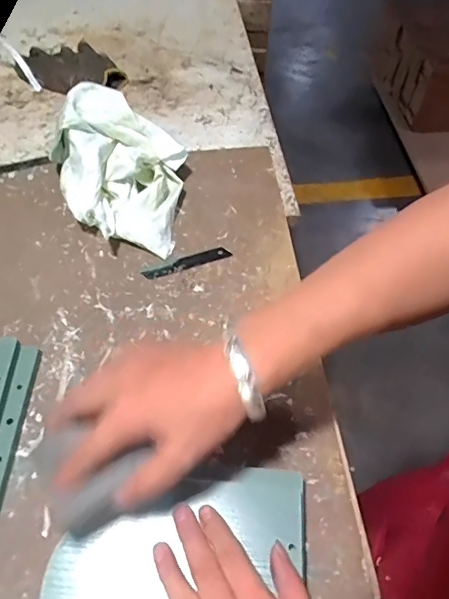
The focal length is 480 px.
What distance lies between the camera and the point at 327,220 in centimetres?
185.4

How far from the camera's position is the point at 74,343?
0.477 m

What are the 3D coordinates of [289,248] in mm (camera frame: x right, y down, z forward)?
(74, -58, 548)

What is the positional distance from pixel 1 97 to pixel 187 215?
41.4 cm

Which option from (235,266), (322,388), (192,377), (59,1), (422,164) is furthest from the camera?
(422,164)

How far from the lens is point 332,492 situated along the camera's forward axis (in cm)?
39.6

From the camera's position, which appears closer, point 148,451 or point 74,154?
point 148,451

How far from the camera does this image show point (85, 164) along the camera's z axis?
534 millimetres

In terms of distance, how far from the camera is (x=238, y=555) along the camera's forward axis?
32.2 centimetres

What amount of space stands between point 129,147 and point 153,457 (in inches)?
15.12

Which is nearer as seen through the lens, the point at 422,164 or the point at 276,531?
the point at 276,531

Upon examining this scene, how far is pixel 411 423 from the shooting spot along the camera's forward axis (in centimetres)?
131.7

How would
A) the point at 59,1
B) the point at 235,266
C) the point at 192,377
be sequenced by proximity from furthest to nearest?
the point at 59,1, the point at 235,266, the point at 192,377

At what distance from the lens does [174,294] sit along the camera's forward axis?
511 mm

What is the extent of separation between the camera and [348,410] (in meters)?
1.347

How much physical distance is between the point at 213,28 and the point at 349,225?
1114mm

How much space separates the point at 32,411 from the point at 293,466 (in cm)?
23.7

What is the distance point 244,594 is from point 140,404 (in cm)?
13.5

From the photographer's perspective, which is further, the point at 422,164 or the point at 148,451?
the point at 422,164

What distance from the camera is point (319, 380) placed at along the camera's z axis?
0.449m

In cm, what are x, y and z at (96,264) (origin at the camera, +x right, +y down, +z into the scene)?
(-14.2, -3.9, 53.5)

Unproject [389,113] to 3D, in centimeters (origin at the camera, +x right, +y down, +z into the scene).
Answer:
(69.7, -78.4, 202.8)

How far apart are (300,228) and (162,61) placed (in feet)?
3.735
